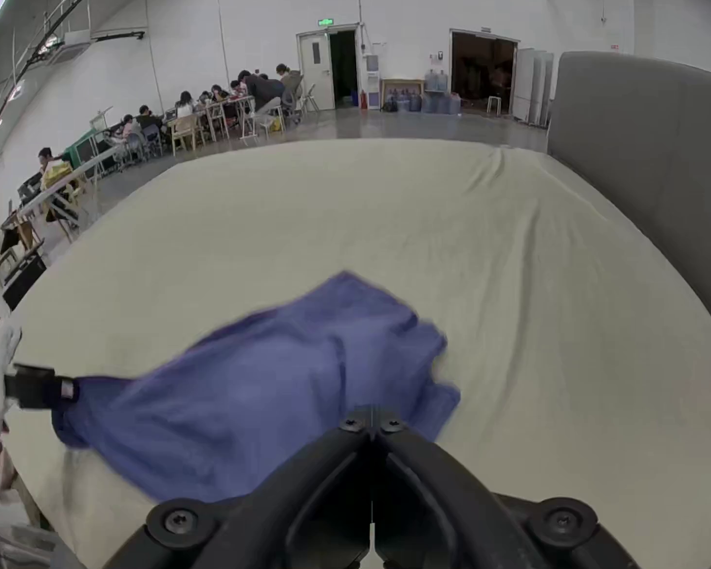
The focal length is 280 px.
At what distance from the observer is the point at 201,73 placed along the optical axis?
510.0cm

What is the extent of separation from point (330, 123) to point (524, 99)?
4.280m

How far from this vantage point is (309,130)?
406.4cm

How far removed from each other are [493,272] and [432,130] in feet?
13.537

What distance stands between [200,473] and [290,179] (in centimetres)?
76.5

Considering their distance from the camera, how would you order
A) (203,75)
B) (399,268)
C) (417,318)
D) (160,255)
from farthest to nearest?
1. (203,75)
2. (160,255)
3. (399,268)
4. (417,318)

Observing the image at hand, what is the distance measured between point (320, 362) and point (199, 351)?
16.9 cm

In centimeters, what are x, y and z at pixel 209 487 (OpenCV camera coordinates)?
(-14.8, 20.0, 20.3)

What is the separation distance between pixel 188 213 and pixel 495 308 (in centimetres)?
79.6

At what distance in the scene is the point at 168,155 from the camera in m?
4.503

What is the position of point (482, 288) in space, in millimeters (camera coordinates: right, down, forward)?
(188, 6, 381)

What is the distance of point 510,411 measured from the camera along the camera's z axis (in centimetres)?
24.3

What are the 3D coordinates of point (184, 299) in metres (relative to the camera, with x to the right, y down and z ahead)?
(-0.293, 0.025, 0.417)

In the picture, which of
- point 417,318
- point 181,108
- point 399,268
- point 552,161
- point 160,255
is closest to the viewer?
point 417,318

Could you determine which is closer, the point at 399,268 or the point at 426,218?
the point at 399,268

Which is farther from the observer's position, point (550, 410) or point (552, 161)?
point (552, 161)

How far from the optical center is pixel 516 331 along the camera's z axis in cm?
31.6

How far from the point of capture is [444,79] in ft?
15.690

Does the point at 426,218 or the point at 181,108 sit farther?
the point at 181,108

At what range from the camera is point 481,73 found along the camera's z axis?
497.7 centimetres

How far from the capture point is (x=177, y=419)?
249 millimetres

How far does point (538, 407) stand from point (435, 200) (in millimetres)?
487

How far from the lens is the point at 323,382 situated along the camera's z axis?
0.266 m
